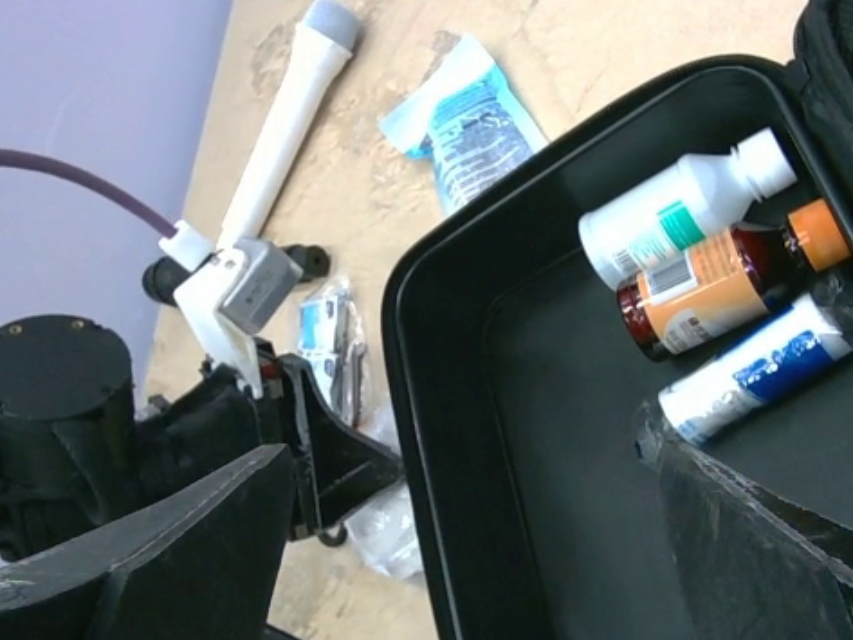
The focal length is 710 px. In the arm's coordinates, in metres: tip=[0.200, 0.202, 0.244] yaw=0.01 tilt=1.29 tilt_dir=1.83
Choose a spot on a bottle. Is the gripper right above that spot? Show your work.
Bottle: pixel (702, 193)
Where the gripper would land: (797, 537)
Gap right in the picture ~ -0.006 m
Gap up in the picture ~ 0.151 m
Picture right, in the arm's axes = (cos(yaw), sin(yaw)) = (cos(0.01), sin(0.01)) = (1.000, 0.010)
Picture up, in the arm's axes = (-sin(yaw), cos(yaw)) = (-0.010, 1.000)
Move = gap right * picture right + gap up * picture up = -0.006 * (1.000, 0.010) + 0.151 * (-0.010, 1.000) = (-0.008, 0.151) m
New position = tip + move = (0.200, 0.202) + (-0.008, 0.151) = (0.192, 0.353) m
Distance to move = sqrt((-0.008)**2 + 0.151**2) = 0.151 m
Lined up (within 0.02 m)? 0.151 >= 0.02, so no
